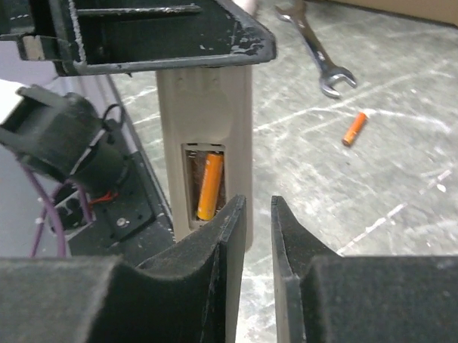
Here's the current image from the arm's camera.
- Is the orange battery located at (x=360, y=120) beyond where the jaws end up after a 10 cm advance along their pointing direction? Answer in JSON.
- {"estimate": true}
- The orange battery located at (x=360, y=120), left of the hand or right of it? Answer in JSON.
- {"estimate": "right"}
